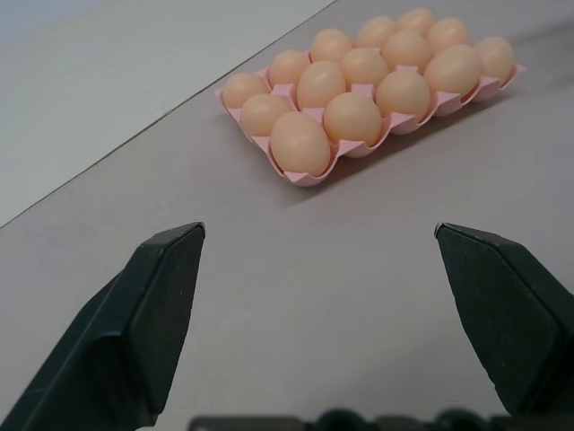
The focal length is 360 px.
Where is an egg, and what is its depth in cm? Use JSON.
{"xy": [300, 144], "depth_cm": 22.9}
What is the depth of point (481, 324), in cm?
8.2
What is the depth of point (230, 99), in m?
0.28
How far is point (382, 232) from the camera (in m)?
0.22
